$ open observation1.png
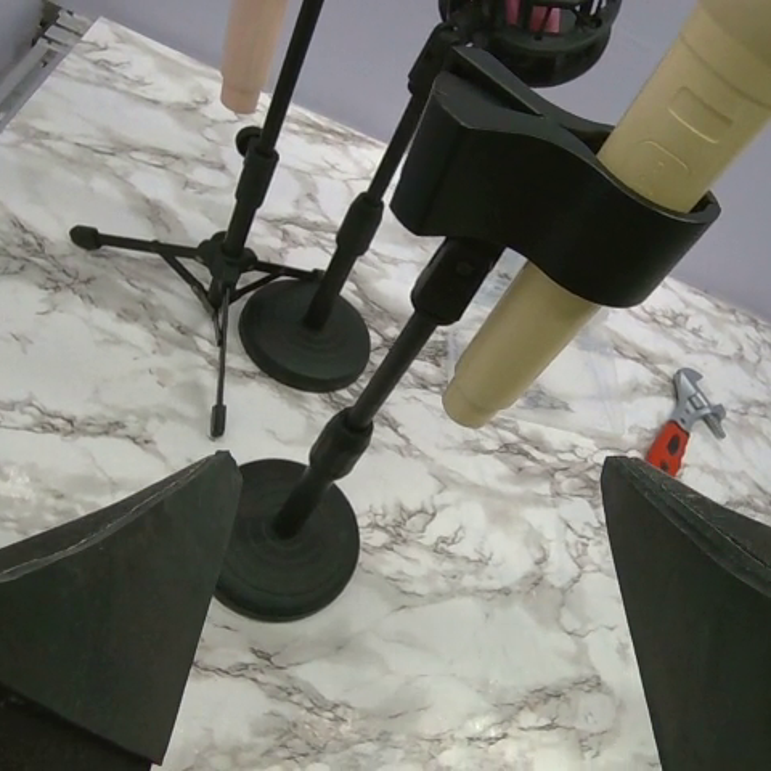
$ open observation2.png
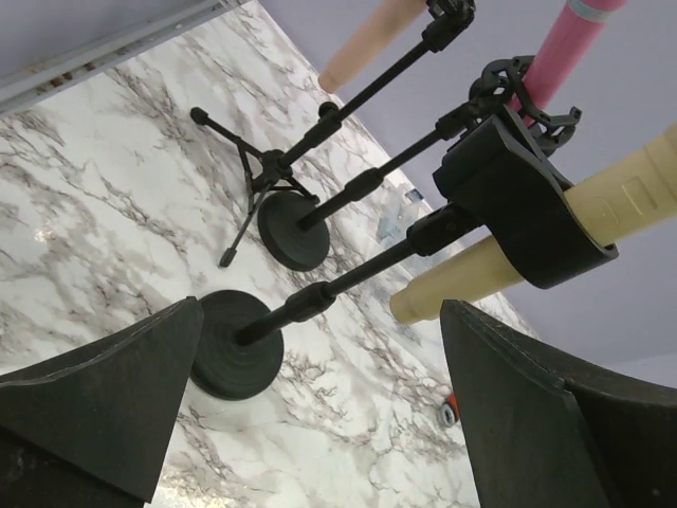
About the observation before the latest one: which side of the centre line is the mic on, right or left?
Right
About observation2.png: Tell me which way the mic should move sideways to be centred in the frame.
Left
